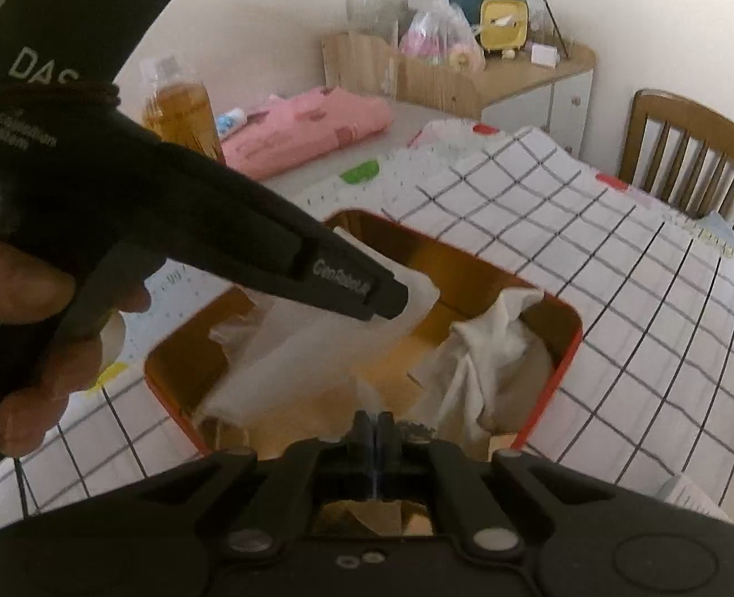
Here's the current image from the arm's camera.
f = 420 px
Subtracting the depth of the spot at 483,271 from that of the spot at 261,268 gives -15.9 centimetres.
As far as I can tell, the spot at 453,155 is 46.7 centimetres from the camera.
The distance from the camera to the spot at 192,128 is 32.4 centimetres.
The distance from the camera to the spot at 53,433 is 23.4 centimetres.
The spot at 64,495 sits 20.4 centimetres from the camera.
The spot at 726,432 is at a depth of 19.9 centimetres.
